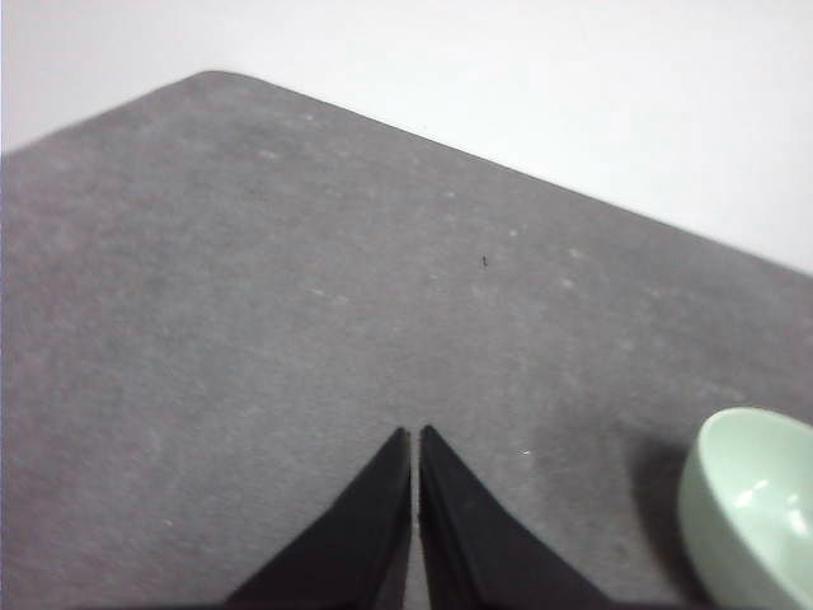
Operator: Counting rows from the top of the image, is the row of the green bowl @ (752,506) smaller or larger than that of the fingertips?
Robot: larger
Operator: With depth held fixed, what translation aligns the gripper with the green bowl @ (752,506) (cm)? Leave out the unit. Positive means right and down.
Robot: [+17.8, +13.7]
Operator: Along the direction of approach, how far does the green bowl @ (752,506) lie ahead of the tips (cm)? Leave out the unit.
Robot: 14.7
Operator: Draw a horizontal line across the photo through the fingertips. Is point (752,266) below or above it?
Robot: above
